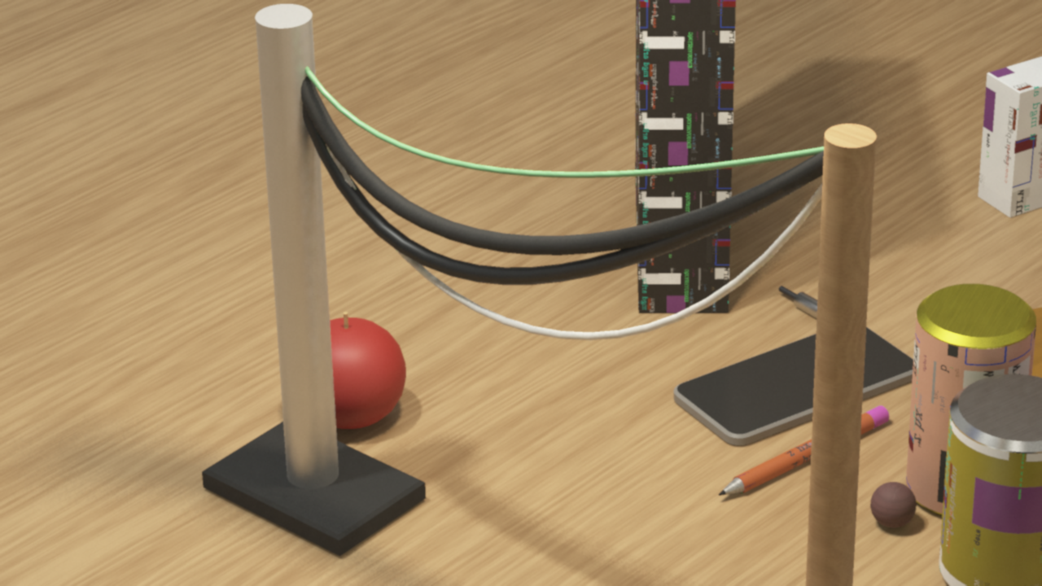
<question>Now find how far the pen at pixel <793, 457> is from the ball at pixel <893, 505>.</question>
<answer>I get 0.3 feet.</answer>
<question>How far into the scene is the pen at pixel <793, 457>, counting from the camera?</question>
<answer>Maybe 5.6 feet.</answer>
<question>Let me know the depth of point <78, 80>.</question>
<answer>The depth is 7.1 feet.</answer>
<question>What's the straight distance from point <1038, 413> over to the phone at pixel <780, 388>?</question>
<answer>roughly 0.8 feet</answer>
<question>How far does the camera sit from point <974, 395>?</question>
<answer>5.1 feet or so.</answer>
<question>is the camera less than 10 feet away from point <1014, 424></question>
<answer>yep</answer>
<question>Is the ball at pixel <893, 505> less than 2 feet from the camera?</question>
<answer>nope</answer>
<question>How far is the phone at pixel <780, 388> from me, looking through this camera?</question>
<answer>It's about 5.8 feet away.</answer>
